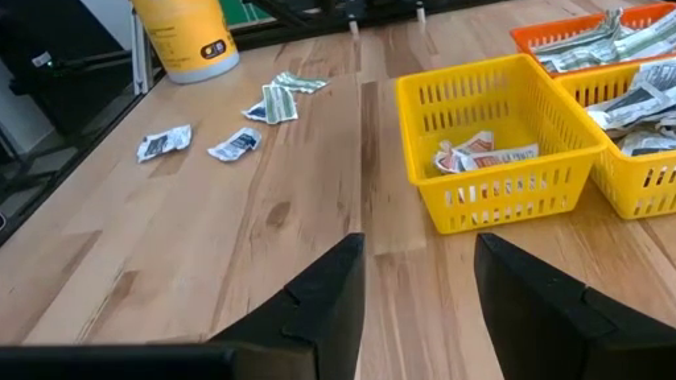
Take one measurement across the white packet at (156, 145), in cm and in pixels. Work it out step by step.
True span ≈ 5.7 cm
Edges: (138, 151), (191, 134)
Span in the image = √((191 − 138)² + (151 − 134)²) = 56 px
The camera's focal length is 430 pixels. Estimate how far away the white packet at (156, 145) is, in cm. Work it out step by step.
Distance from the camera = focal length × true span / span in the image = 430 × 5.7 / 56 = 43.8 cm
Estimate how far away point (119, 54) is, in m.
0.707
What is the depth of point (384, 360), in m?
0.221
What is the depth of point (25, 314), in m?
0.296
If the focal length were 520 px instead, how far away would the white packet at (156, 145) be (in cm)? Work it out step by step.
Distance from the camera = focal length × true span / span in the image = 520 × 5.7 / 56 = 52.9 cm
